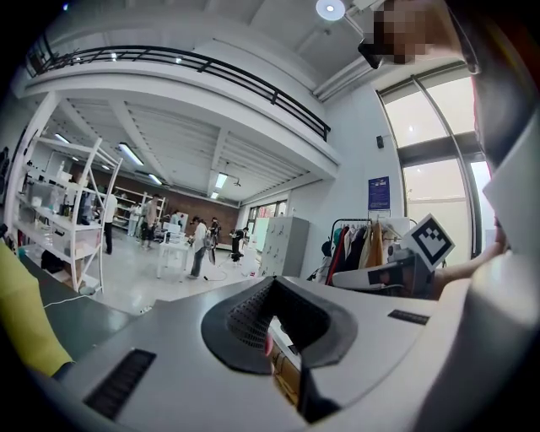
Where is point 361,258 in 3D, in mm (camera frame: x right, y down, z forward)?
(879, 448, 1056)

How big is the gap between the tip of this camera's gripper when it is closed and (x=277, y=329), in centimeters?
116.0

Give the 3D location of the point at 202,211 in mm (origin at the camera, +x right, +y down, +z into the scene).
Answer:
(-3295, -75, 5673)

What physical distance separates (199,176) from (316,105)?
4214 mm

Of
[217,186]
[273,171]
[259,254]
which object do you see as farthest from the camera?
[259,254]

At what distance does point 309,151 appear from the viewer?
5.927ft

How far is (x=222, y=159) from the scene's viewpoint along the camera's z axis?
2708 millimetres

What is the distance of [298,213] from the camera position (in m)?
2.83

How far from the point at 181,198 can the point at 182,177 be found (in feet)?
4.16

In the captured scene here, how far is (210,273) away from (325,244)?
306.9cm

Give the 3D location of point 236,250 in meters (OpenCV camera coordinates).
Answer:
(-1.481, 1.582, 5.170)

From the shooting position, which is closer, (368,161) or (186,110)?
(186,110)

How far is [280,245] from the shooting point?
2.28 m

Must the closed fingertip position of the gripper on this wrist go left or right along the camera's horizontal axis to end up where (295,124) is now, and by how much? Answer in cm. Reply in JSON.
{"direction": "right", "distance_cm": 33.3}

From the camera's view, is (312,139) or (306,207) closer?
(312,139)

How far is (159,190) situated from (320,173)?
6.53 metres

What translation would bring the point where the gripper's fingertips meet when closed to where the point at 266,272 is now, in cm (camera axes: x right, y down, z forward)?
(-11.8, 116.5, 232.2)

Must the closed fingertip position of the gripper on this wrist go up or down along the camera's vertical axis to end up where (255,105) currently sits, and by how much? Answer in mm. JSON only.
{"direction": "up", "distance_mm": 1390}

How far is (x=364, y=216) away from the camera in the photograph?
5.043 feet

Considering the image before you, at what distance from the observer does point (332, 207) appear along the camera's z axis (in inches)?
81.27

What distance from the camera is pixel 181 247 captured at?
237.2 cm

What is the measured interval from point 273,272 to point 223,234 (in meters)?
4.28

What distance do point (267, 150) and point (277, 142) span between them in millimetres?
686

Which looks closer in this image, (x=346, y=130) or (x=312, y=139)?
(x=312, y=139)

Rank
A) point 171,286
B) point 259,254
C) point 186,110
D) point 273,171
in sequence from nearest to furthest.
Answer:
point 186,110 < point 171,286 < point 273,171 < point 259,254

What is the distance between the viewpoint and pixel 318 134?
7.560 feet

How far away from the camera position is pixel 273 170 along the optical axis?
2899 millimetres
